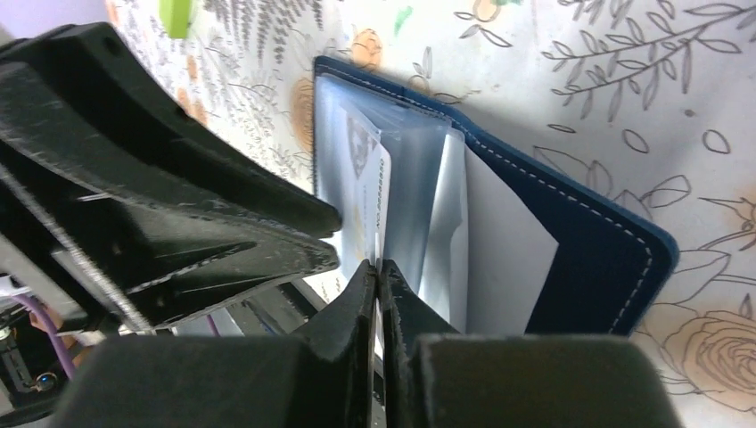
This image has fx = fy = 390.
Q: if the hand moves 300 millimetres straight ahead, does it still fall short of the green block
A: No
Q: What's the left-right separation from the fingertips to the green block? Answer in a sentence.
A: The left/right gap between the gripper fingers and the green block measures 153 millimetres to the left.
